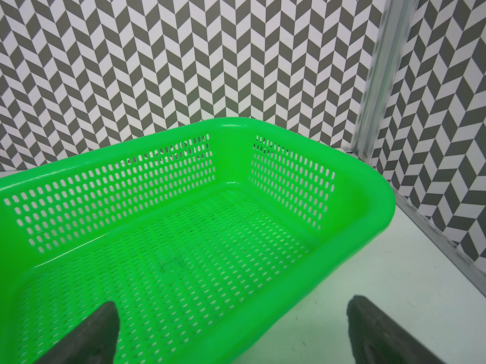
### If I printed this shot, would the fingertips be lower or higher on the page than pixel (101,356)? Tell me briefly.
In the shot, the fingertips appear higher than pixel (101,356).

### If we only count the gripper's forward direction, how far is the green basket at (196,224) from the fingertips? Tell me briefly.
The green basket is 18.9 cm ahead.

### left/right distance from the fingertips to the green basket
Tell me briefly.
Probably 2.8 cm left.

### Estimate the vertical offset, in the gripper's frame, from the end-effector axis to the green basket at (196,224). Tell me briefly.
It's 10.3 cm down in the gripper's frame.

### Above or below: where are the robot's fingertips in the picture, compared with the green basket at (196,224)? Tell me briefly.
In the picture, the robot's fingertips are below the green basket at (196,224).

